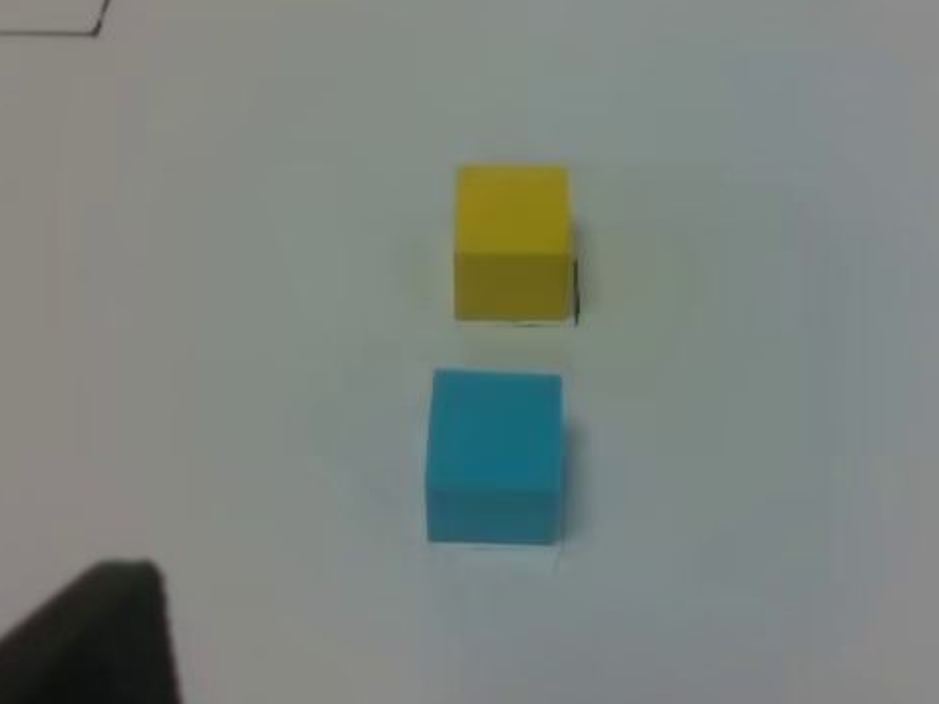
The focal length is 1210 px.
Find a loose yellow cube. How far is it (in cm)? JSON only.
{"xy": [515, 242], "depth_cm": 34.0}
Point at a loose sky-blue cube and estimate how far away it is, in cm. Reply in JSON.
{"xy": [495, 457], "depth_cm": 29.9}
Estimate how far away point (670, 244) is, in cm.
38.5
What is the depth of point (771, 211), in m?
0.40
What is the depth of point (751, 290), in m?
0.37
